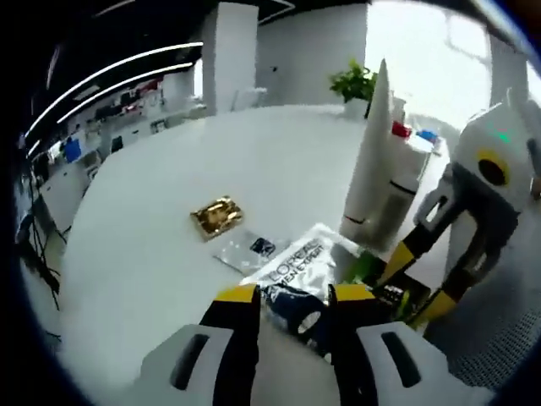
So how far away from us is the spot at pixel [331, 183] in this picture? 297 millimetres.
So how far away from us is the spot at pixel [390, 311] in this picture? 124 millimetres.
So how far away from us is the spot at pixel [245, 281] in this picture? 154 millimetres.
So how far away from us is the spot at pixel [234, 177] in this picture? 305 millimetres.
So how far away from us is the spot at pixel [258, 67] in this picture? 2562 millimetres.
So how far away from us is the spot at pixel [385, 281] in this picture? 138 millimetres.
